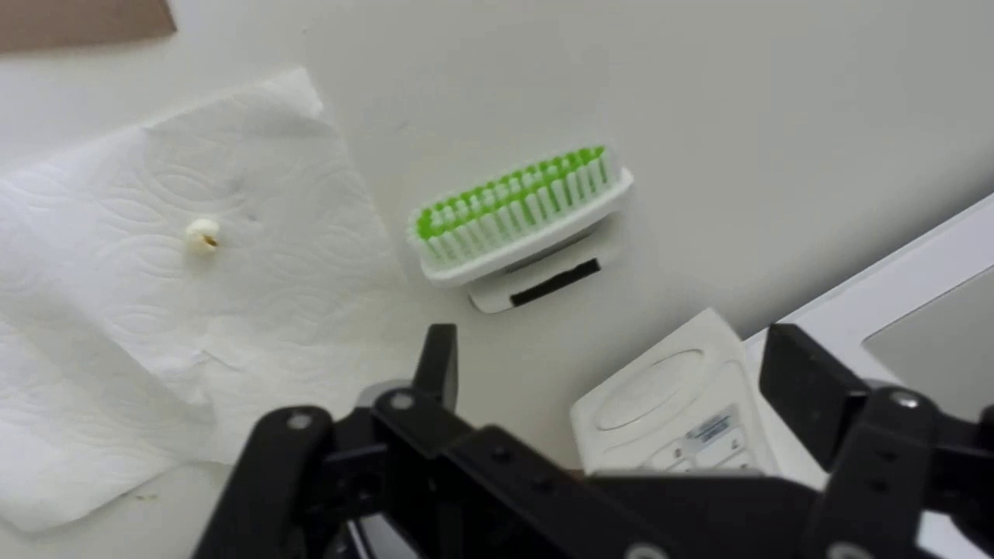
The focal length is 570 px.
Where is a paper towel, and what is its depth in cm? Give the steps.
Pixel: (167, 340)
Edges: (110, 136), (228, 462)
Apparent span = √((228 − 110)² + (462 − 136)²) = 347 px
Real span ≈ 18.5 cm
Depth = focal length × real span ÷ apparent span = 570 × 18.5 ÷ 347 = 30.4 cm
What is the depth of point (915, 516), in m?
0.078
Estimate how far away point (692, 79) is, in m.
0.266
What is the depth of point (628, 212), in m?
0.293
